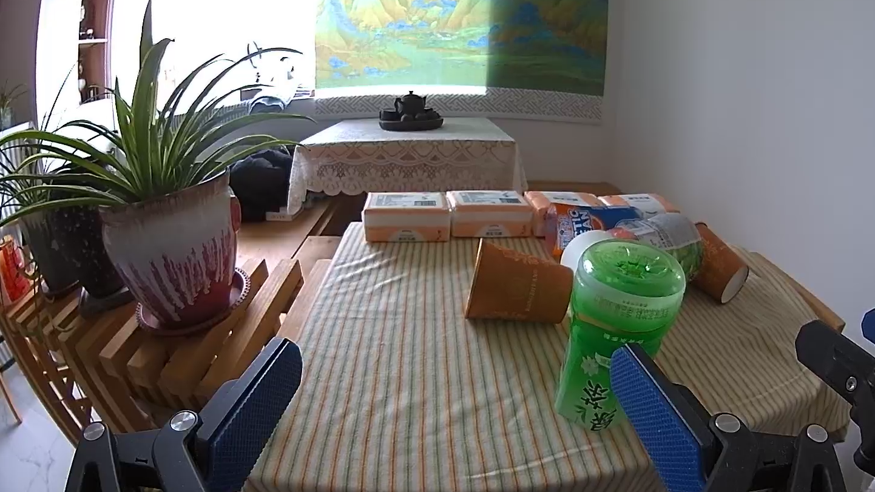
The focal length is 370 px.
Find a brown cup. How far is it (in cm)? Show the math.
Location: (514, 286)
Edges: (513, 320), (528, 254)
Apparent size = √((528 - 513)² + (320 - 254)²) = 68 px
Actual size ≈ 5.7 cm
Distance = focal length × actual size / apparent size = 370 × 5.7 / 68 = 31.0 cm
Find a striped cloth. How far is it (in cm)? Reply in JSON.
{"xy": [419, 431], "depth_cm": 21.7}
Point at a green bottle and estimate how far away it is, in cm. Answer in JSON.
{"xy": [628, 286], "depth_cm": 17.6}
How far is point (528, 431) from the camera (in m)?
0.22
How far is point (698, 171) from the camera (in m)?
1.18
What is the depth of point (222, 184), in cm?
31.2
